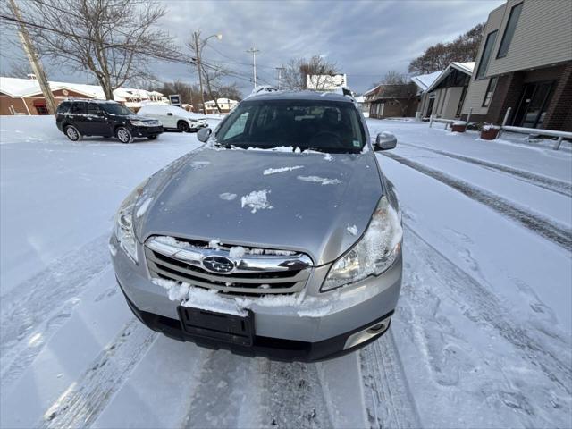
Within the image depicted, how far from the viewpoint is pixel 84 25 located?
13.9m

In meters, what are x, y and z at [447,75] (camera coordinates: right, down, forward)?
(15.39, -13.26, 25.23)

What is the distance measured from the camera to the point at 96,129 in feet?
34.5

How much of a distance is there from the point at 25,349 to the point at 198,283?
1.48 m

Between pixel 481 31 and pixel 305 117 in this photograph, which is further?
pixel 481 31

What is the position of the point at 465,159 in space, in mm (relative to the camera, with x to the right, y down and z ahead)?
(5469, -1678, 8070)

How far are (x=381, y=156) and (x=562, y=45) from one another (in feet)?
31.9

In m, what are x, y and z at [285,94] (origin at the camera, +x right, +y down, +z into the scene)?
(-0.01, -1.54, 3.39)

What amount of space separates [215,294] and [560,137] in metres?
12.9

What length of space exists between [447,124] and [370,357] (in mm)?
19100

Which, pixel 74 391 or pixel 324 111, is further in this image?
pixel 324 111

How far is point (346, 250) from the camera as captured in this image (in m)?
1.35

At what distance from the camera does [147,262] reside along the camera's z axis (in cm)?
148

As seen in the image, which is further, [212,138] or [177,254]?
[212,138]

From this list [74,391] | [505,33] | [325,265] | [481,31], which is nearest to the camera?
[325,265]

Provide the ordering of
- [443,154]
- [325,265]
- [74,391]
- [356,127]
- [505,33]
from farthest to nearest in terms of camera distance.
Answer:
[505,33] → [443,154] → [356,127] → [74,391] → [325,265]

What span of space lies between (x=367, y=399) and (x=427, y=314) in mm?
945

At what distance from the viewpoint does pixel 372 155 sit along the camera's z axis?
7.84 feet

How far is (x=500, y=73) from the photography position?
1397 centimetres

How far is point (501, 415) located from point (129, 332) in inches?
94.0

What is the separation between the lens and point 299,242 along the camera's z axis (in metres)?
1.31

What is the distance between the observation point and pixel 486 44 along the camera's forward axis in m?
16.5

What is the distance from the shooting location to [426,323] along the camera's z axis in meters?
2.04
